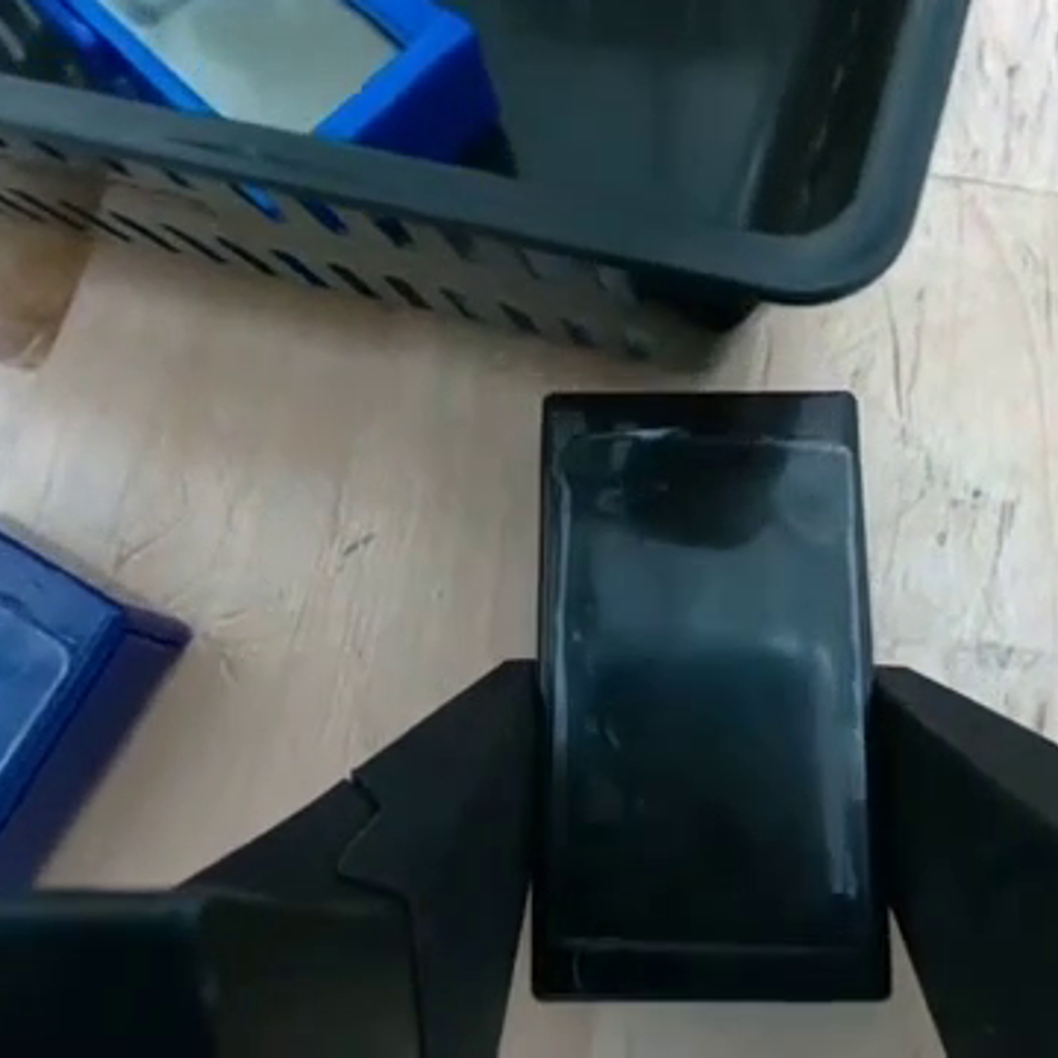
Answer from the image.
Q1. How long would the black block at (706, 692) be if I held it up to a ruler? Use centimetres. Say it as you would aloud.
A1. six centimetres

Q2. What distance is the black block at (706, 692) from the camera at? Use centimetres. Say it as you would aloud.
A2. nine centimetres

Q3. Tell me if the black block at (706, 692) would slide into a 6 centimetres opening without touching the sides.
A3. yes

